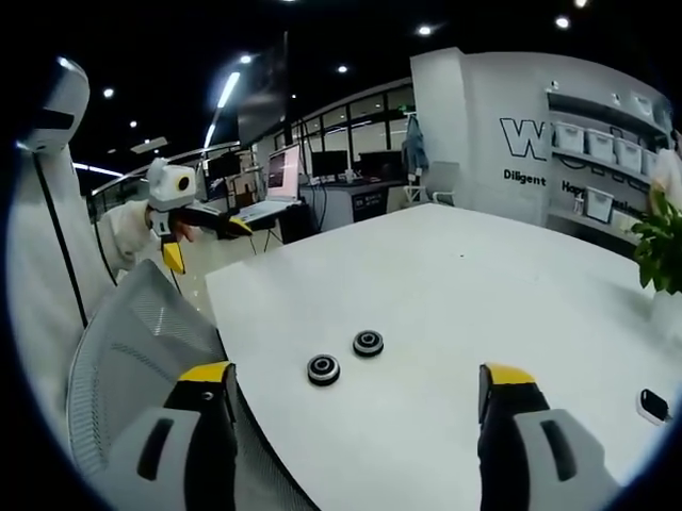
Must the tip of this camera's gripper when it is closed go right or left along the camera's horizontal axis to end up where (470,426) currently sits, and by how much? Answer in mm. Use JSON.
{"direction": "right", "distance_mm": 128}

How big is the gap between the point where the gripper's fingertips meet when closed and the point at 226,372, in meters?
0.076

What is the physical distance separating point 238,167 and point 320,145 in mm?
2296

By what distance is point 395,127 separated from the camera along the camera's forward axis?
11.000 ft

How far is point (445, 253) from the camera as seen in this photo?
591 millimetres

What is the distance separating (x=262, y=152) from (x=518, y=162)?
5561mm

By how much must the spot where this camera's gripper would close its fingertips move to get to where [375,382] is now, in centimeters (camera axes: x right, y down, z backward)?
(2.6, 9.4, -13.2)

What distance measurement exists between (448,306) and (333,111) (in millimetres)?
5079

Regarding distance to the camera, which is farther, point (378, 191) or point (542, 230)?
point (378, 191)

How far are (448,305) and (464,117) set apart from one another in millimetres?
2487

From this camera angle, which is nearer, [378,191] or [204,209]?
[204,209]

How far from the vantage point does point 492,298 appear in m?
0.383

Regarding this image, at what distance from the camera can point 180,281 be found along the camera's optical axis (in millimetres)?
2236

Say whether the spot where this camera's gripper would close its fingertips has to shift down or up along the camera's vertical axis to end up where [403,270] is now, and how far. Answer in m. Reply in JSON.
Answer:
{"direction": "up", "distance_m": 0.039}

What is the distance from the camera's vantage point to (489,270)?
0.481 m

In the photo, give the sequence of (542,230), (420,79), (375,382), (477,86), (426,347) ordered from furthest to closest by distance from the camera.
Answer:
(420,79) → (477,86) → (542,230) → (426,347) → (375,382)

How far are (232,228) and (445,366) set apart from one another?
1.278 ft

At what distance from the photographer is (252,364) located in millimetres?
290

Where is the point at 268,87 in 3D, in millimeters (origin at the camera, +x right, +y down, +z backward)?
(-309, -638, -603)

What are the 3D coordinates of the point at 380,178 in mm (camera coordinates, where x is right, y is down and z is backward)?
(359, -1032, -2659)

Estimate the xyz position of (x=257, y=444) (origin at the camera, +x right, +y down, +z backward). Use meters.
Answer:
(-0.114, 0.220, -0.185)

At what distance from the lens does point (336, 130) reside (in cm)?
429.8

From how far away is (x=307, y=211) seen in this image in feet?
9.247

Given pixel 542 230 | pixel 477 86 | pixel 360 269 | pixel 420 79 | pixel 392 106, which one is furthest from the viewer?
pixel 392 106

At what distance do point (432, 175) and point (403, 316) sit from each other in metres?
2.419

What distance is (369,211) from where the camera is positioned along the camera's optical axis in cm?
249.8
